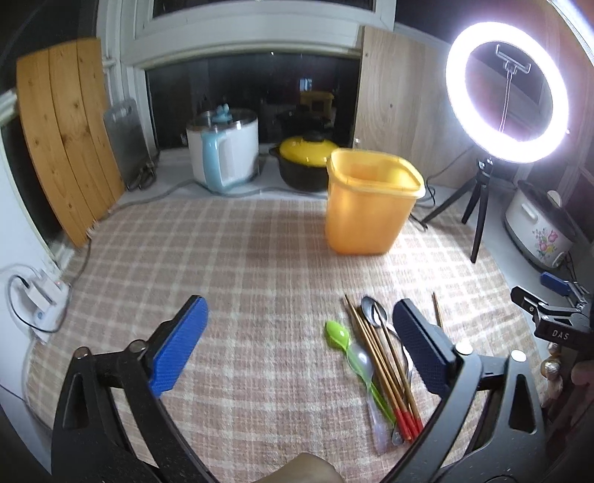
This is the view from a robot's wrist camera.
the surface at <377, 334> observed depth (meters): 0.27
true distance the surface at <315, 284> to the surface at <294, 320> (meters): 0.07
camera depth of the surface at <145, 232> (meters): 0.38
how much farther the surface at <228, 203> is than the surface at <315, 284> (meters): 0.13
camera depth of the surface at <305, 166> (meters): 0.45
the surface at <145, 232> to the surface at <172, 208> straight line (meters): 0.08
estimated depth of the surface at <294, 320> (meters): 0.29
